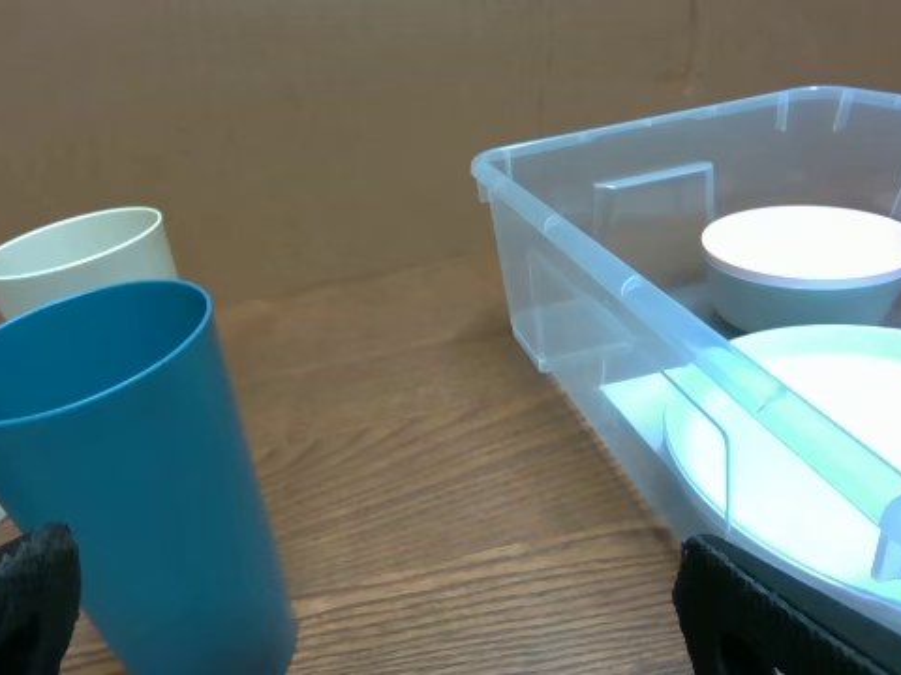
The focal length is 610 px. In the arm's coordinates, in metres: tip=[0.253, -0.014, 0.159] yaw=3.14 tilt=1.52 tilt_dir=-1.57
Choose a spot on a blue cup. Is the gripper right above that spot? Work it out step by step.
Blue cup: pixel (94, 372)
Spot straight below the gripper: below the picture
Gap right in the picture ≈ -0.121 m
Gap up in the picture ≈ 0.137 m
Picture right, in the arm's axes = (cos(yaw), sin(yaw)) = (cos(3.14), sin(3.14)) = (-1.000, 0.002)
Picture up, in the arm's axes = (-sin(yaw), cos(yaw)) = (-0.002, -1.000)
Move = gap right × picture right + gap up × picture up = -0.121 × (-1.000, 0.002) + 0.137 × (-0.002, -1.000) = (0.121, -0.137) m
New position = tip + move = (0.253, -0.014) + (0.121, -0.137) = (0.374, -0.151) m
Length of the move = √(0.121² + (-0.137)²) = 0.183 m
Lined up (within 0.02 m)? 0.183 ≥ 0.02, so no
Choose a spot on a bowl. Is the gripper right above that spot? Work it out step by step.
Bowl: pixel (808, 263)
Spot straight below the gripper: below the picture
Gap right in the picture ≈ 0.250 m
Gap up in the picture ≈ 0.283 m
Picture right, in the arm's axes = (cos(yaw), sin(yaw)) = (cos(3.14), sin(3.14)) = (-1.000, 0.002)
Picture up, in the arm's axes = (-sin(yaw), cos(yaw)) = (-0.002, -1.000)
Move = gap right × picture right + gap up × picture up = 0.250 × (-1.000, 0.002) + 0.283 × (-0.002, -1.000) = (-0.251, -0.282) m
New position = tip + move = (0.253, -0.014) + (-0.251, -0.282) = (0.002, -0.296) m
Length of the move = √((-0.251)² + (-0.282)²) = 0.378 m
Lined up (within 0.02 m)? 0.378 ≥ 0.02, so no
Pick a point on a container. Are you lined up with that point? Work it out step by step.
Container: pixel (609, 195)
Spot straight below the gripper: below the picture
Gap right in the picture ≈ 0.156 m
Gap up in the picture ≈ 0.379 m
Picture right, in the arm's axes = (cos(yaw), sin(yaw)) = (cos(3.14), sin(3.14)) = (-1.000, 0.002)
Picture up, in the arm's axes = (-sin(yaw), cos(yaw)) = (-0.002, -1.000)
Move = gap right × picture right + gap up × picture up = 0.156 × (-1.000, 0.002) + 0.379 × (-0.002, -1.000) = (-0.157, -0.379) m
New position = tip + move = (0.253, -0.014) + (-0.157, -0.379) = (0.096, -0.393) m
Length of the move = √((-0.157)² + (-0.379)²) = 0.410 m
Lined up (within 0.02 m)? 0.410 ≥ 0.02, so no
